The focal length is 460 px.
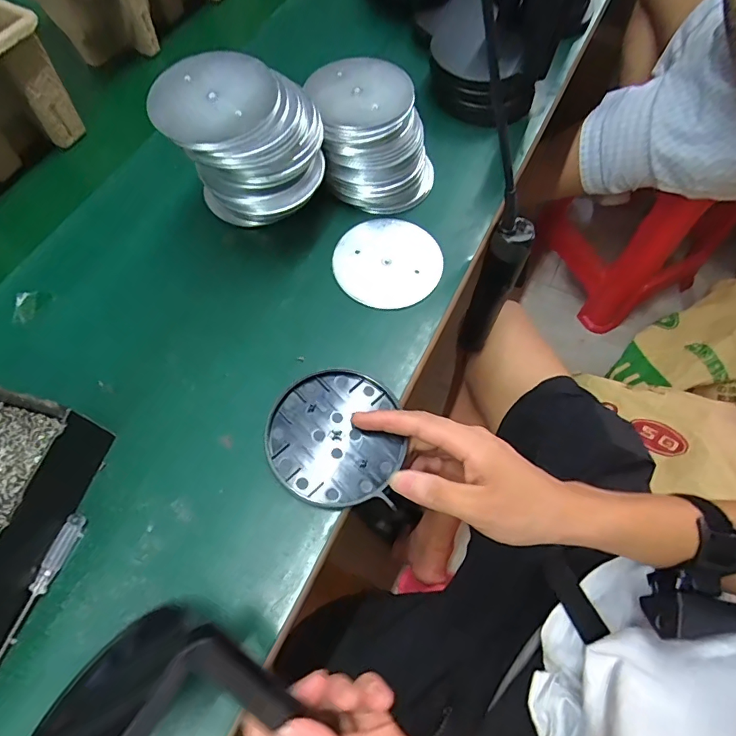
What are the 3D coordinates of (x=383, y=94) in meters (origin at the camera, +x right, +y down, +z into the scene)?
(0.013, -0.229, 0.389)

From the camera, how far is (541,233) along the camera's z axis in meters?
1.099

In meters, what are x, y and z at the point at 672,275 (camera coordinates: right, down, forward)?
(0.733, -0.223, 1.116)

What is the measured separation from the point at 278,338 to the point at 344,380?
6.5cm

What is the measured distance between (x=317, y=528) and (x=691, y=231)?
1109 mm

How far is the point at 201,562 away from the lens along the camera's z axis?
0.301m

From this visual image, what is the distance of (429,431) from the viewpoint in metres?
0.318

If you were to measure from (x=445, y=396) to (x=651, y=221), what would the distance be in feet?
2.537

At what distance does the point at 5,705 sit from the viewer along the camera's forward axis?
0.267 metres

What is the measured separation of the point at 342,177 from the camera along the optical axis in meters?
0.400

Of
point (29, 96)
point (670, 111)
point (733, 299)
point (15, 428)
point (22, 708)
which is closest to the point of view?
point (22, 708)

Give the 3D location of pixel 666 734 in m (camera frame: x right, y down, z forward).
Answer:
(0.170, 0.209, 0.265)

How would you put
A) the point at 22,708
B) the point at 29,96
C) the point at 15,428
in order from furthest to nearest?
the point at 29,96 > the point at 15,428 > the point at 22,708

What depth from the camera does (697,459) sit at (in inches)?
28.55

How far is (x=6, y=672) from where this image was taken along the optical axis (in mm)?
273

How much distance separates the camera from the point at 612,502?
324mm

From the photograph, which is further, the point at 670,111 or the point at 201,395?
the point at 670,111

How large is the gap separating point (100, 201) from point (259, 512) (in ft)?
1.087

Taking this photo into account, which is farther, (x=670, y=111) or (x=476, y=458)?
(x=670, y=111)

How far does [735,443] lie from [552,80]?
64.5 centimetres

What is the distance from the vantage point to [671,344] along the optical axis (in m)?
0.974

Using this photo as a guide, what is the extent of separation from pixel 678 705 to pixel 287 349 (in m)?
0.347
